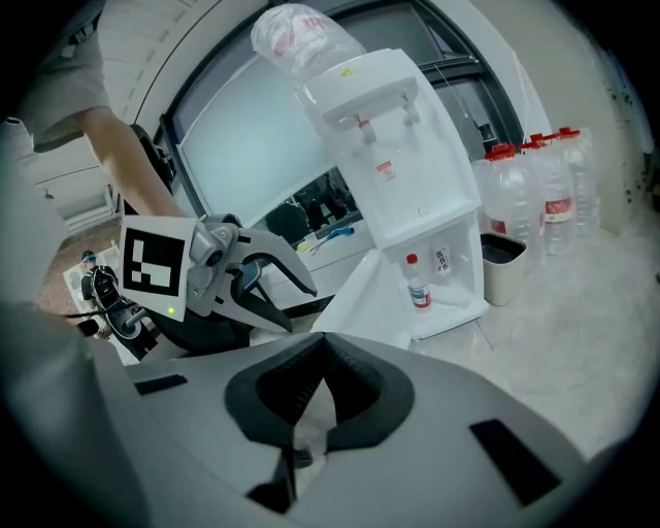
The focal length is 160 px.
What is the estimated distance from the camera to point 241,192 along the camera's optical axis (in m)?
1.146

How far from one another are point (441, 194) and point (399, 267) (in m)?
0.239

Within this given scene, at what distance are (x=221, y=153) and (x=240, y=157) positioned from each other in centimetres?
23.8

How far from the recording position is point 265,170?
1035 mm

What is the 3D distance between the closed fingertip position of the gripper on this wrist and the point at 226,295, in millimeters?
109

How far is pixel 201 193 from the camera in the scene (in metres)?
1.232

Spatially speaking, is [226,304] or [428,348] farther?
[428,348]

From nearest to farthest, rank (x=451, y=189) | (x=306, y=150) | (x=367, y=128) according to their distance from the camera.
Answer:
1. (x=367, y=128)
2. (x=451, y=189)
3. (x=306, y=150)

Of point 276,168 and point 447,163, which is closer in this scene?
point 447,163

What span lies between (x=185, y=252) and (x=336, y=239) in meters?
0.728

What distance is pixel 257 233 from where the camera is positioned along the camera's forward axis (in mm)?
148

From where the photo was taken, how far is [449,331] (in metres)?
0.443

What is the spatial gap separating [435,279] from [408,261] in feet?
0.565

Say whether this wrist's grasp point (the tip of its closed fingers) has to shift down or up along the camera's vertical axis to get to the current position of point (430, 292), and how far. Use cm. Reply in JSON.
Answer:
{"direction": "down", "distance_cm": 6.9}

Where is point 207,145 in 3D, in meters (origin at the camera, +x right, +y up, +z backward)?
(-1.092, 1.030, -1.010)

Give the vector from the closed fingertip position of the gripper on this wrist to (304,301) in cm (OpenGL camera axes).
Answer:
(-14.5, -22.0, -87.3)

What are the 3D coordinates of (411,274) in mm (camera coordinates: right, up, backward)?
(267, -49, -460)

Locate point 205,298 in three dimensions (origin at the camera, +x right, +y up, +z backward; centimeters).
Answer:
(-12.9, -4.1, -13.7)

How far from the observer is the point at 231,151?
3.281 ft

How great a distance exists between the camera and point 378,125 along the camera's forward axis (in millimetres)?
288

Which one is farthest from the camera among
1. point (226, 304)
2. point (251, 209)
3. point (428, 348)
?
point (251, 209)

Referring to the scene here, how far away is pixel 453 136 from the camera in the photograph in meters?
0.242

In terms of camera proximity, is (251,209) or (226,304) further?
(251,209)

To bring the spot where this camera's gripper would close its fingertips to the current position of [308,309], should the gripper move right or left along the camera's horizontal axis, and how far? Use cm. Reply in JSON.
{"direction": "left", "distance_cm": 12.3}

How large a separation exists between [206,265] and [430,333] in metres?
0.634

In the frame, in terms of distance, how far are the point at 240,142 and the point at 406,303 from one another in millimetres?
1511

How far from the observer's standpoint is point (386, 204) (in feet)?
1.169
